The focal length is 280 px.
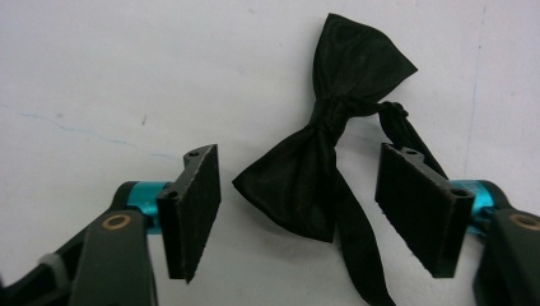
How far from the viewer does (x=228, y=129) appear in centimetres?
12.5

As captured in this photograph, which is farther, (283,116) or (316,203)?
(283,116)

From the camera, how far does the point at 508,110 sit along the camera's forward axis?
133 millimetres

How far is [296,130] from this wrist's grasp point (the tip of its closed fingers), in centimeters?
2.2

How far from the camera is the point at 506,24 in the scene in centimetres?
14.2

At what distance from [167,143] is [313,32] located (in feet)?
0.29

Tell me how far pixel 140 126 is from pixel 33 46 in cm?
6.6

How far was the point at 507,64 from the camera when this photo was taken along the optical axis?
0.14 m

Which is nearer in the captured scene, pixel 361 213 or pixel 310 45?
pixel 361 213

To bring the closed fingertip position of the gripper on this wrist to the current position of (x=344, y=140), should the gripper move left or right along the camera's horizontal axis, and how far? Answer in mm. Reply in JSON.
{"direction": "right", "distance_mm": 25}

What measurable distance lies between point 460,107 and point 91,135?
172 millimetres

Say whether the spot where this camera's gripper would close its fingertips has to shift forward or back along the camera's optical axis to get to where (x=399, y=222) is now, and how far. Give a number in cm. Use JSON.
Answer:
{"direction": "back", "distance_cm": 2.7}

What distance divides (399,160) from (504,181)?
3.17 inches

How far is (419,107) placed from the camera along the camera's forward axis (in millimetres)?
131

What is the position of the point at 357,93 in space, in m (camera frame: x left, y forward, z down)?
(-0.037, 0.118, -0.025)

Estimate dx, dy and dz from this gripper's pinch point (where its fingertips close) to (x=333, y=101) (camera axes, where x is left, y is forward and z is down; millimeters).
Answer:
(-17, 1, -27)

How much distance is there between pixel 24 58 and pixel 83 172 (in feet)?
0.21

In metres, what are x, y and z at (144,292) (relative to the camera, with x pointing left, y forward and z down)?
(0.020, 0.044, 0.022)

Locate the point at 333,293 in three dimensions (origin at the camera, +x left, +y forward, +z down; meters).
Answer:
(-0.026, 0.114, 0.058)

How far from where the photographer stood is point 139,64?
0.426ft

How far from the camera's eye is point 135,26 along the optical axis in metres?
0.13

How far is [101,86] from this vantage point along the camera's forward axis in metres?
0.13

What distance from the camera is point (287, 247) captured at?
4.59 inches

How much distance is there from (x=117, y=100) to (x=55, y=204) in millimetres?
52

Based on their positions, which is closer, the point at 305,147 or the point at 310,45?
the point at 305,147
